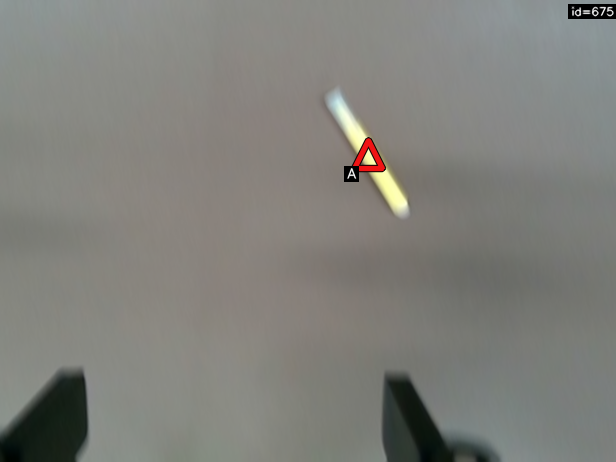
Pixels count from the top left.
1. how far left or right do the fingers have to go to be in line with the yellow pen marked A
Right: 10.2 cm.
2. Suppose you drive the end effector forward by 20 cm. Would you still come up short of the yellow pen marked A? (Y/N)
Y.
